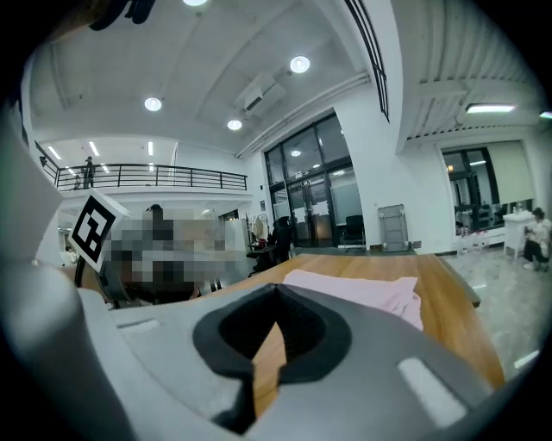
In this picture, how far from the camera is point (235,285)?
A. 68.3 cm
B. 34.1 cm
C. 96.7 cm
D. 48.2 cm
A
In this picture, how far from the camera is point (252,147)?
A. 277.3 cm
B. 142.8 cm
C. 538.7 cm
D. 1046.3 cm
C
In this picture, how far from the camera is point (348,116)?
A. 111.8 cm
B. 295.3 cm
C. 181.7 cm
B
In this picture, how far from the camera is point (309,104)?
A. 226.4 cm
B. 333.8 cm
B
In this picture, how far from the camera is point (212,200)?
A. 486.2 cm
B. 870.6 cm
A
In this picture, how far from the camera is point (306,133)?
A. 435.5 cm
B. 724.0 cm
A
